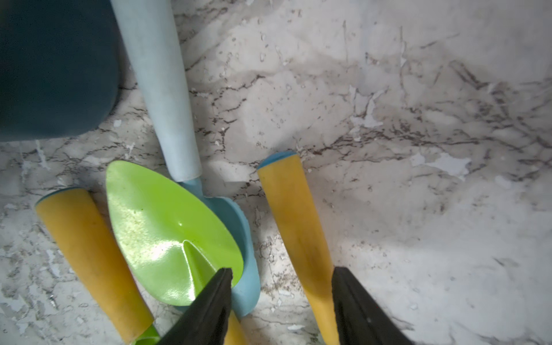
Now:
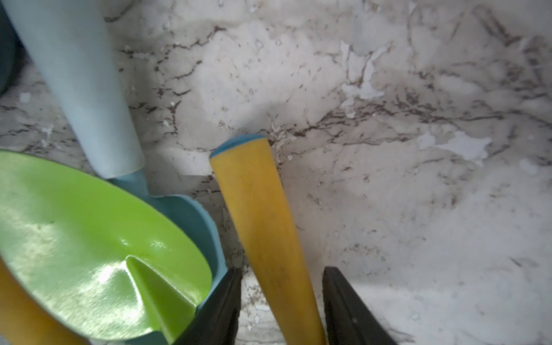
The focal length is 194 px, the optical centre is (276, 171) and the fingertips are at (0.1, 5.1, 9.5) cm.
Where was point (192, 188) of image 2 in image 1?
[233, 192]
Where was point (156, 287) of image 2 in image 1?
[202, 267]
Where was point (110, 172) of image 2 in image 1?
[181, 178]
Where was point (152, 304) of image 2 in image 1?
[198, 279]
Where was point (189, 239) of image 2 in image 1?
[229, 233]
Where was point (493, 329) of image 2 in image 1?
[483, 322]
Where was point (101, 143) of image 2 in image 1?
[178, 158]
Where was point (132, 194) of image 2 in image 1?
[193, 194]
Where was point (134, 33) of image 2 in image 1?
[199, 79]
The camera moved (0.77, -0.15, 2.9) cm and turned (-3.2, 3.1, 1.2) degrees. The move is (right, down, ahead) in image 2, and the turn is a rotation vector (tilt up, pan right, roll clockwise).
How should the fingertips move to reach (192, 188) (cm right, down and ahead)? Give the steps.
Match in image 1: (233, 192)
Lens distortion: small
With the camera's turn undone = (233, 192) rotated by (3.2, -3.1, -1.2) degrees = (222, 182)
Disparity in x = 222 - 192 = 30 px
Pixels from centre = 222 - 276 = -54 px
Depth = (focal length × move right - pixels from centre × move ahead) / disparity = (194 × 0.77 - (-54) × 2.9) / 30 = (149.38 - (-156.6)) / 30 = 305.98 / 30 = 10.2 cm
Right of the camera = (x - centre x) × depth / focal length = (192 - 276) × 10.2 / 194 = -4.4 cm
Down from the camera = (y - centre y) × depth / focal length = (188 - 171) × 10.2 / 194 = 0.9 cm
Offset = (right, down, depth) - fingertips = (-4.4, 0.9, 10.2) - (0.1, 5.1, 9.5) = (-4.5, -4.2, 0.7) cm
If I closed now, would that point be between the fingertips? no
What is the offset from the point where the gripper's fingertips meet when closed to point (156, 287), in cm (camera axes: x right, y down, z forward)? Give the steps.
Match in image 1: (202, 267)
Lens distortion: small
With the camera's turn undone = (202, 267) rotated by (3.2, -3.1, -1.2) degrees = (194, 257)
Disparity in x = 194 - 156 = 38 px
Pixels from centre = 194 - 276 = -82 px
Depth = (focal length × move right - pixels from centre × move ahead) / disparity = (194 × 0.77 - (-82) × 2.9) / 38 = (149.38 - (-237.8)) / 38 = 387.18 / 38 = 10.2 cm
Right of the camera ≈ -6.4 cm
Down from the camera ≈ 5.7 cm
Offset = (right, down, depth) - fingertips = (-6.4, 5.7, 10.2) - (0.1, 5.1, 9.5) = (-6.5, 0.6, 0.7) cm
If I closed now, would that point be between the fingertips? no
